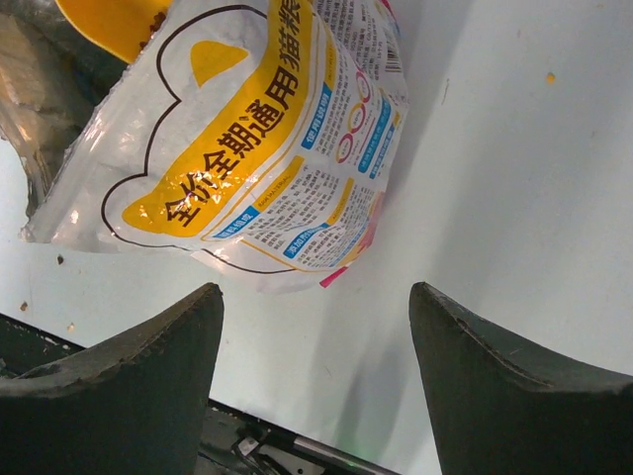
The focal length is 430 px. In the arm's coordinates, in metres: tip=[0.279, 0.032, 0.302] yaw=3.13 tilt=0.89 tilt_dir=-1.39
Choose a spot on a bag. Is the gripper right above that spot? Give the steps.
Bag: at (226, 167)
Going straight down, the gripper lands at: (385, 250)
Gap right in the picture: about -0.057 m
Gap up in the picture: about 0.052 m
Picture right, in the arm's axes = (cos(yaw), sin(yaw)) = (cos(3.13), sin(3.13)) = (-1.000, 0.012)
Picture up, in the arm's axes = (-sin(yaw), cos(yaw)) = (-0.012, -1.000)
Move = gap right * picture right + gap up * picture up = -0.057 * (-1.000, 0.012) + 0.052 * (-0.012, -1.000) = (0.056, -0.053) m
New position = tip + move = (0.279, 0.032) + (0.056, -0.053) = (0.335, -0.021) m
Length of the move = sqrt(0.056^2 + (-0.053)^2) = 0.077 m
Lined up (within 0.02 m)? 0.077 >= 0.02, so no
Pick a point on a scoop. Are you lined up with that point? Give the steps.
Scoop: at (119, 24)
Going straight down, the gripper lands at: (385, 250)
Gap right in the picture: about -0.120 m
Gap up in the picture: about 0.133 m
Picture right, in the arm's axes = (cos(yaw), sin(yaw)) = (cos(3.13), sin(3.13)) = (-1.000, 0.012)
Picture up, in the arm's axes = (-sin(yaw), cos(yaw)) = (-0.012, -1.000)
Move = gap right * picture right + gap up * picture up = -0.120 * (-1.000, 0.012) + 0.133 * (-0.012, -1.000) = (0.118, -0.134) m
New position = tip + move = (0.279, 0.032) + (0.118, -0.134) = (0.397, -0.102) m
Length of the move = sqrt(0.118^2 + (-0.134)^2) = 0.179 m
Lined up (within 0.02 m)? 0.179 >= 0.02, so no
